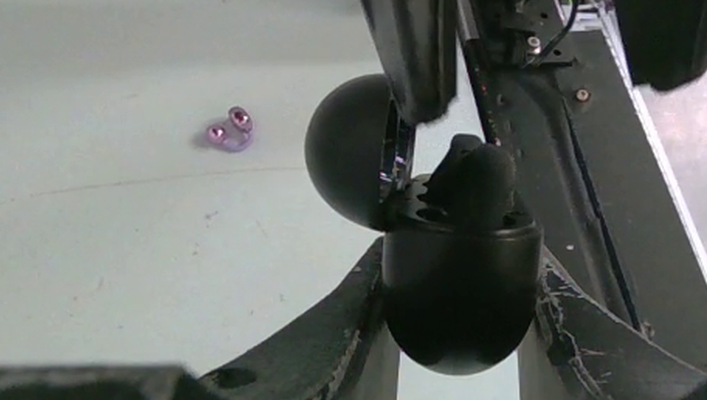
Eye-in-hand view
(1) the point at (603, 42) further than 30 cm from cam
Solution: yes
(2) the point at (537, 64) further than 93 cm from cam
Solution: no
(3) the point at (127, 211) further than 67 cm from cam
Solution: no
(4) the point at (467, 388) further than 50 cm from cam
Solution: no
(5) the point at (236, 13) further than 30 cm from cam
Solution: yes
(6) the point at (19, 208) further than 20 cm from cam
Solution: yes
